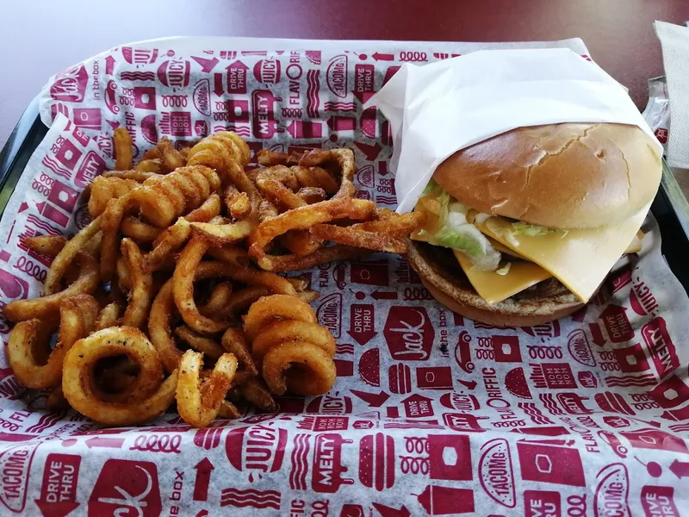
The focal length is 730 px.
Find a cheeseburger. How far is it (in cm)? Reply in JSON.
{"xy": [534, 220], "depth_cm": 34.6}
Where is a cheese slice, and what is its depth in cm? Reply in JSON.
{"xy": [570, 250], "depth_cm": 35.4}
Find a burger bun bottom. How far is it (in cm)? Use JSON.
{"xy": [474, 304], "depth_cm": 36.9}
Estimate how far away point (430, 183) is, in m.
0.388
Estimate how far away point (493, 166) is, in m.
0.355
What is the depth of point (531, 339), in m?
0.380
